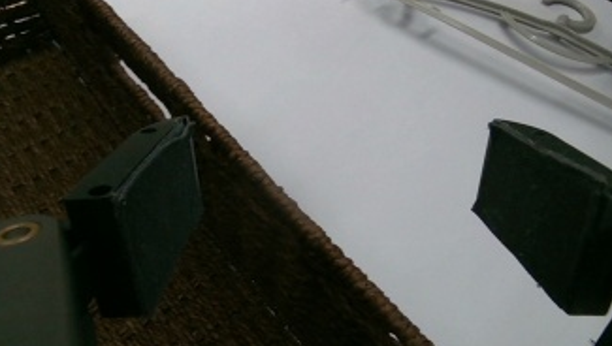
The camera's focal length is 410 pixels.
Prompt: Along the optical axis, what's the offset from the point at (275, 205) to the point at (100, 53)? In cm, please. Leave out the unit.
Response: 9.6

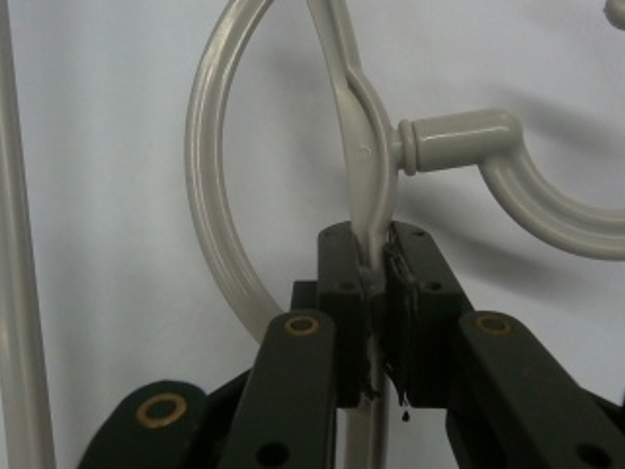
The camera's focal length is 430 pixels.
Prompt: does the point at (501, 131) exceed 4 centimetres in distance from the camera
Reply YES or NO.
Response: YES

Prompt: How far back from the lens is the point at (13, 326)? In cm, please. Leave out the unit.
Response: 11.6

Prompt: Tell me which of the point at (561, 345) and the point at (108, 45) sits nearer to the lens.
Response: point at (561, 345)

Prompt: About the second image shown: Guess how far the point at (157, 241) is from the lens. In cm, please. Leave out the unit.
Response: 14.1

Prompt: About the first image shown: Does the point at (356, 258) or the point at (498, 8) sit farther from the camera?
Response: point at (498, 8)

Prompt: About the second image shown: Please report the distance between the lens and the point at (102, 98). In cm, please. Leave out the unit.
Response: 14.8

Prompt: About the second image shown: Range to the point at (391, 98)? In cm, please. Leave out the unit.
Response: 13.8

